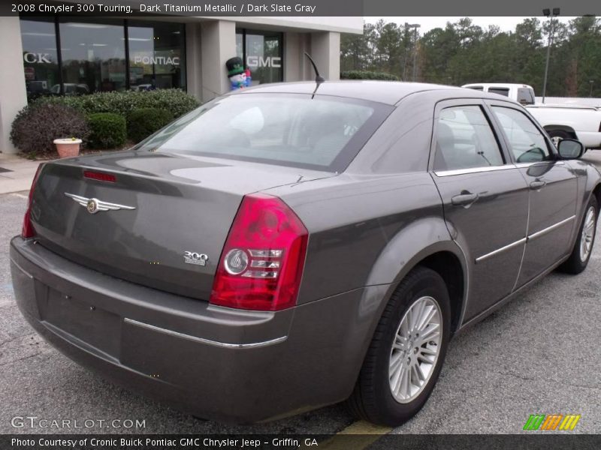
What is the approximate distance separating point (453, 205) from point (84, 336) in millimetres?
1857

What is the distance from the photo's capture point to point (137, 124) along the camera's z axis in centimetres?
1366

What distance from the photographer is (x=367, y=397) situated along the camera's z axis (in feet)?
8.20

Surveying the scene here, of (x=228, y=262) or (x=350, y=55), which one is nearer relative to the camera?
(x=228, y=262)

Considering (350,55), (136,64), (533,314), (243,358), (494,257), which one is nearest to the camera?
(243,358)

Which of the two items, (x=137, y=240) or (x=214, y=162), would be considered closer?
(x=137, y=240)

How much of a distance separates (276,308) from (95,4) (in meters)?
13.5

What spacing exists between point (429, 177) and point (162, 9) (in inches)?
544

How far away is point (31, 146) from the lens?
11883 millimetres

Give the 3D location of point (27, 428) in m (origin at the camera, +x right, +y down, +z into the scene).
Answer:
(-1.28, 0.96, 2.65)

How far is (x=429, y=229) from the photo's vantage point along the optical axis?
2.67 m

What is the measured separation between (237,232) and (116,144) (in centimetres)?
1165

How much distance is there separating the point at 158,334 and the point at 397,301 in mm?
1031

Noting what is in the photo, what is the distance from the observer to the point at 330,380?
2.29 metres

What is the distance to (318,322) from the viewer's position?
2.18 meters

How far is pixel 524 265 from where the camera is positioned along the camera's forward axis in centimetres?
374

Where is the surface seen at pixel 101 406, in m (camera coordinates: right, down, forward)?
(-1.00, 0.91, 2.84)

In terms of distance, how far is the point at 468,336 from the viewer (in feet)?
12.4

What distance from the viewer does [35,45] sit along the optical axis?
14.2m

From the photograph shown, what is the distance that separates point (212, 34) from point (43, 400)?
52.1 feet

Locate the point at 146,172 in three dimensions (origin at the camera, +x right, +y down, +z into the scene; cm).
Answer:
(-67, -23, 245)

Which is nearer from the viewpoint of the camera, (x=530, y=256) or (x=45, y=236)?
(x=45, y=236)

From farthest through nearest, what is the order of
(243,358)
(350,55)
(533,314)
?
1. (350,55)
2. (533,314)
3. (243,358)
